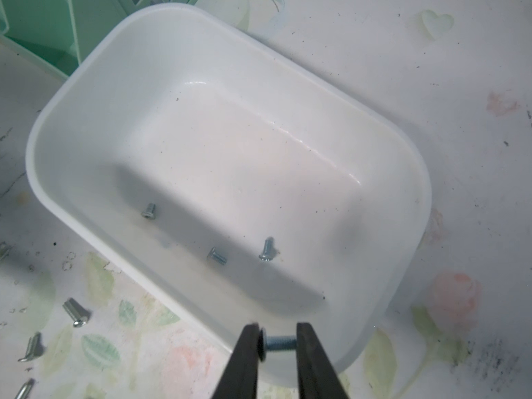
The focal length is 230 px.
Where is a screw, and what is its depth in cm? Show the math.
Location: (78, 314)
Opposite edges: (69, 298), (83, 324)
Size in the image = √((83 - 69)² + (324 - 298)²) = 30 px
Real size ≈ 2.5 cm
Distance = focal length · real size / size in the image = 230 · 2.5 / 30 = 19.2 cm
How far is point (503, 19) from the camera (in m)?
0.249
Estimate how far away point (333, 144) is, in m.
0.207
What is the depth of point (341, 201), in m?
0.209
